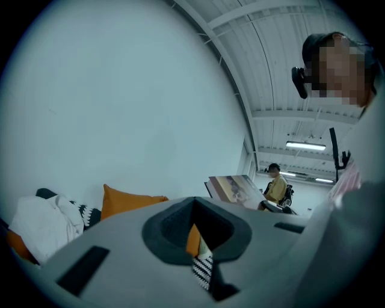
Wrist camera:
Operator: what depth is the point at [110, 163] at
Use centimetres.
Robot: About 34.9 cm
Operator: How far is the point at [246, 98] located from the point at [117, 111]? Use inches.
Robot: About 71.7 in
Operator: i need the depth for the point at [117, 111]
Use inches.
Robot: About 13.6 in
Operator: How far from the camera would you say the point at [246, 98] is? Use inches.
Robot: About 51.9 in
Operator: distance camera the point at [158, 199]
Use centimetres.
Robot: About 50.5 cm
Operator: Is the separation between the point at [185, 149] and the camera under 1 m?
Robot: Yes
